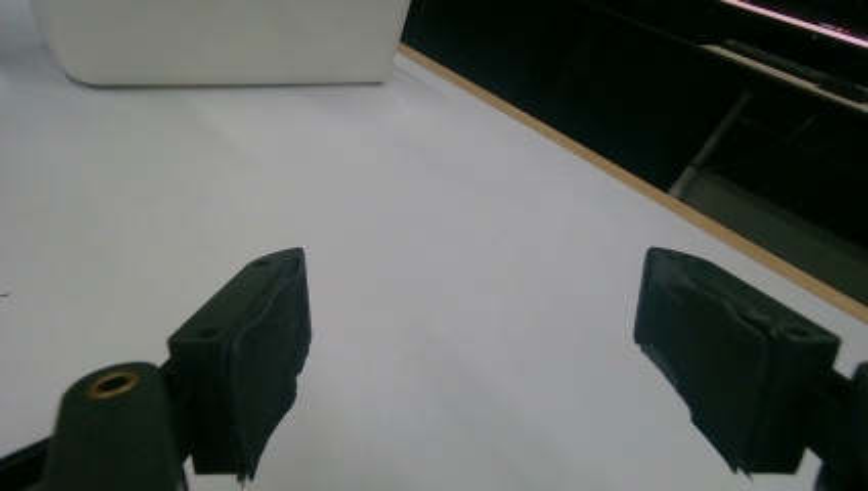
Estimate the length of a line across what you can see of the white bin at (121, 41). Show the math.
True size ≈ 26.0 cm
Opposite edges: (48, 42), (398, 42)
Apparent size = 398 − 48 = 350 px
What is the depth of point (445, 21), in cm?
156.8
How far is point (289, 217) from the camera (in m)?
0.244
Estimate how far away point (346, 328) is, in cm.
19.6
